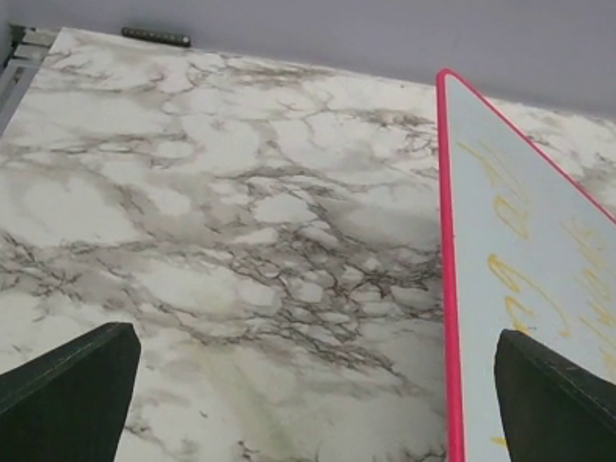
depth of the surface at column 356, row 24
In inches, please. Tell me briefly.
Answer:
About 28.8 in.
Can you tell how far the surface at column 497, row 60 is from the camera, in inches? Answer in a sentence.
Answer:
The camera is 29.9 in from the surface at column 497, row 60.
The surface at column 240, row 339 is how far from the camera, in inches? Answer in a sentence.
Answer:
The camera is 18.6 in from the surface at column 240, row 339.
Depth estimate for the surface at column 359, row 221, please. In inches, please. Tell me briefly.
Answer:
About 22.9 in from the camera.
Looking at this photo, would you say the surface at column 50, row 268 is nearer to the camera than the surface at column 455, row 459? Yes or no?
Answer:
no
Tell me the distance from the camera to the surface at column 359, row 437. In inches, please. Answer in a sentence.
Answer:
I'd estimate 16.9 in.
